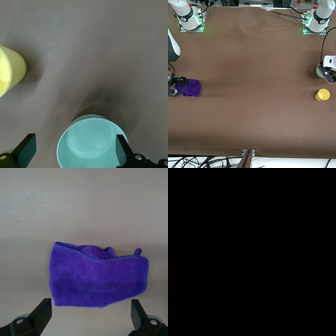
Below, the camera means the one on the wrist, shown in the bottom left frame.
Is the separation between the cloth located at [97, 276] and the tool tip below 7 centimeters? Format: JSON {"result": false}
